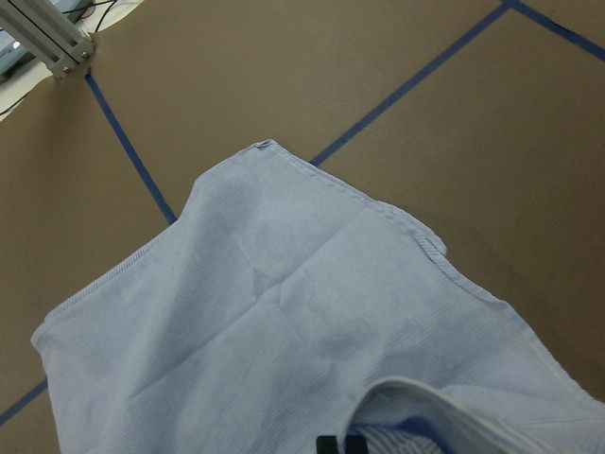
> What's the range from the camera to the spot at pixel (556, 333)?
304 millimeters
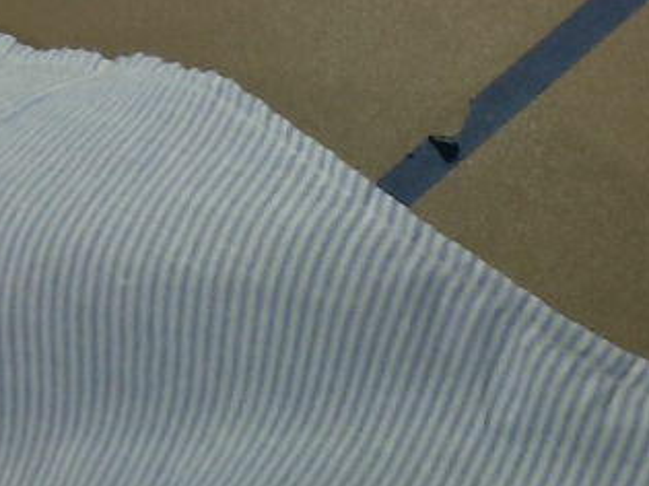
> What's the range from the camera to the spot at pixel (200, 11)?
245 millimeters
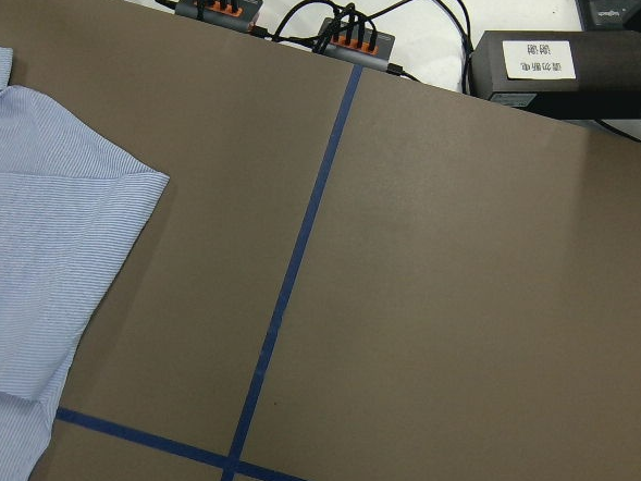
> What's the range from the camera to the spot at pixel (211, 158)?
491 millimeters
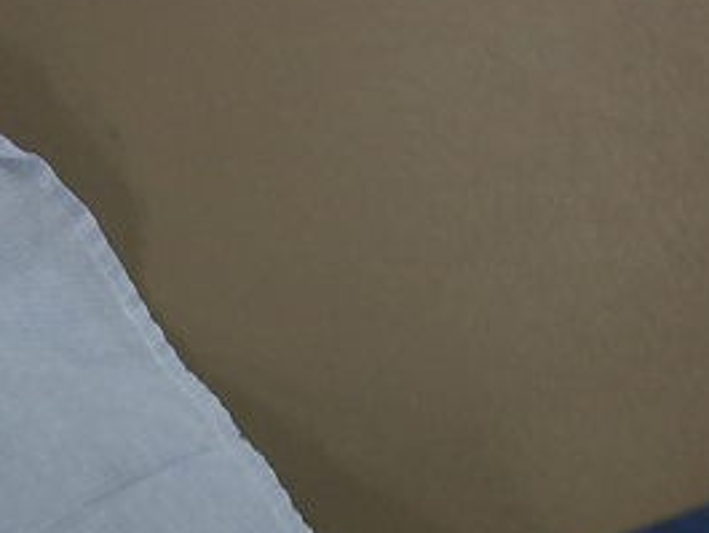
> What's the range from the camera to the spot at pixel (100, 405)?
356 millimeters
